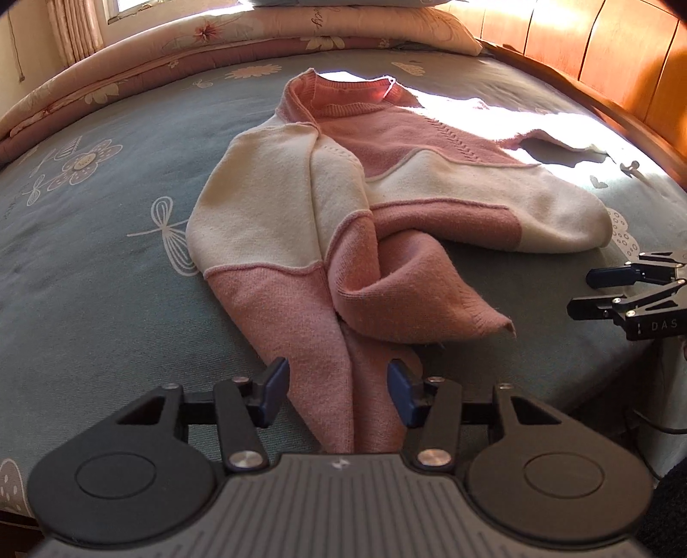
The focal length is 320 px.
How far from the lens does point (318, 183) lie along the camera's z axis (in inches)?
9.44

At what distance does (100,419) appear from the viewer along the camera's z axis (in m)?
0.176

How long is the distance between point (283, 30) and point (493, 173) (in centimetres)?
82.2

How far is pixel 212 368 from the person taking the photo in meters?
0.206

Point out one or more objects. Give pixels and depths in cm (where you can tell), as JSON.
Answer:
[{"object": "sweater", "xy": [335, 378], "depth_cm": 17.0}, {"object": "wooden headboard", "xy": [601, 51]}, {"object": "folded floral quilt", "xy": [214, 38], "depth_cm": 67.2}]

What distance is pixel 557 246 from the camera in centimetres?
24.7

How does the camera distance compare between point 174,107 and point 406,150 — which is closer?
point 406,150

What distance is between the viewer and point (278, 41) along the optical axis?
0.748 metres

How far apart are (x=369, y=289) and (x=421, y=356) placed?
68 millimetres

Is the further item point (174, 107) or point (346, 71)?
point (346, 71)

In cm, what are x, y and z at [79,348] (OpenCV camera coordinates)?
(-22.8, 5.2, 20.9)

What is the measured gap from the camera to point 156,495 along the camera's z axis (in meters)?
0.042

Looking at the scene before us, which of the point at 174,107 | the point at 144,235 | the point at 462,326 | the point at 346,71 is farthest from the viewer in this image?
the point at 346,71

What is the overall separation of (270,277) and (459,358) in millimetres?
141

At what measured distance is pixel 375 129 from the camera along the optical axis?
40.4 centimetres

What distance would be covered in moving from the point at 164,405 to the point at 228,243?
183 mm

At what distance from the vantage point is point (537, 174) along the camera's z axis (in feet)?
1.087

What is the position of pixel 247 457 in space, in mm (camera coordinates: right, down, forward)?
(-19, 35, 59)
